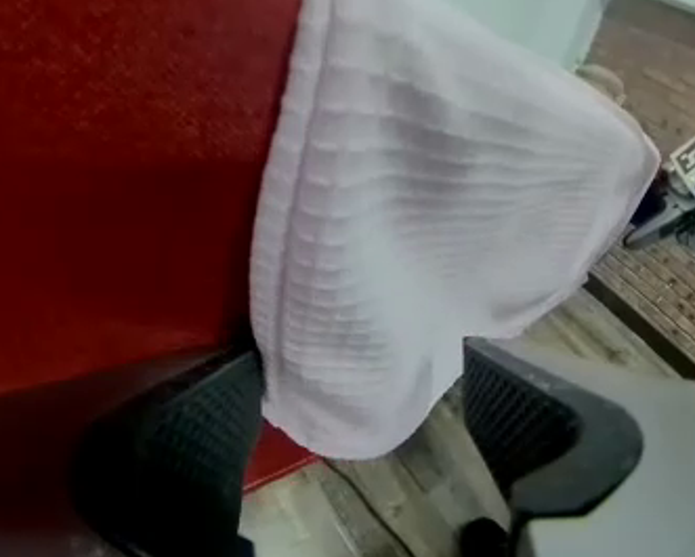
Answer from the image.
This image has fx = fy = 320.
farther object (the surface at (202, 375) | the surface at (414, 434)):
the surface at (414, 434)
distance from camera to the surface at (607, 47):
37.6 inches
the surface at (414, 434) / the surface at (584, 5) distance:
70.1 inches
